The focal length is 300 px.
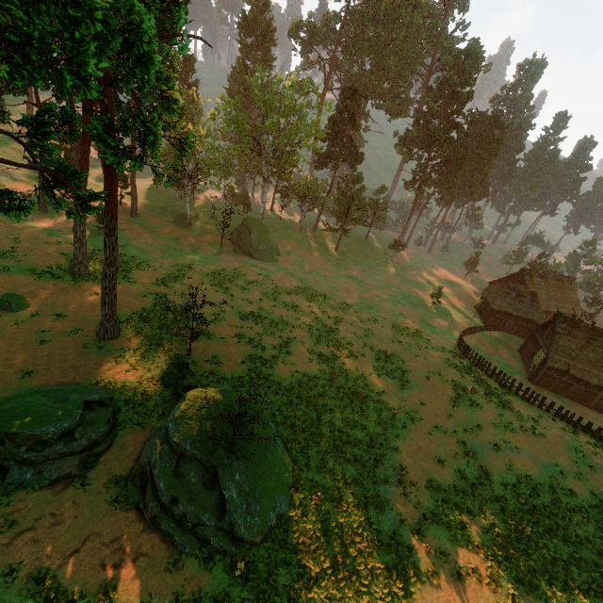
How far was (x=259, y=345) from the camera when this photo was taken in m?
25.8

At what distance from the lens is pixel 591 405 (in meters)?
33.4

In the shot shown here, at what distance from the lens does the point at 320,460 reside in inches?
696

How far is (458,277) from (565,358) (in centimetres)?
3281

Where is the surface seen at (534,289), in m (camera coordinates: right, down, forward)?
(38.16, -1.93, 49.34)

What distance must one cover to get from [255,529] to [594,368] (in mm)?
39010

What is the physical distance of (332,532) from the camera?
1450cm

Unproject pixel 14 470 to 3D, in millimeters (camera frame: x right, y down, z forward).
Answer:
(-12170, 7174, 12789)

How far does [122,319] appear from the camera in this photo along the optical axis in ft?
79.8

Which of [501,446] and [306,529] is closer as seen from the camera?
[306,529]

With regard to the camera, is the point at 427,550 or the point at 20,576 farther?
the point at 427,550

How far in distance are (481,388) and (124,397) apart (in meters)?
27.9

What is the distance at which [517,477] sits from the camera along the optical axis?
64.0 ft

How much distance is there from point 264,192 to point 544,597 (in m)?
49.4

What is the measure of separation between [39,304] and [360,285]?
37829mm

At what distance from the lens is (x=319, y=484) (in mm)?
16375

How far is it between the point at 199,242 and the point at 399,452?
3805cm

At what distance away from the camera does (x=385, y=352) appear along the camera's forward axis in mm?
30375

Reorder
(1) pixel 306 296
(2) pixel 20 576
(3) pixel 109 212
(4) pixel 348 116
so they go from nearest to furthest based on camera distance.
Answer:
(2) pixel 20 576
(3) pixel 109 212
(1) pixel 306 296
(4) pixel 348 116

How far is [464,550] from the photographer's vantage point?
587 inches

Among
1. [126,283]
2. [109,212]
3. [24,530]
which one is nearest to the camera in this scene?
[24,530]

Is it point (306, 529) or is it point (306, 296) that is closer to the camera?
point (306, 529)

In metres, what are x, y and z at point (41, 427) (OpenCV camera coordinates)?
(-11.08, 5.37, 12.88)
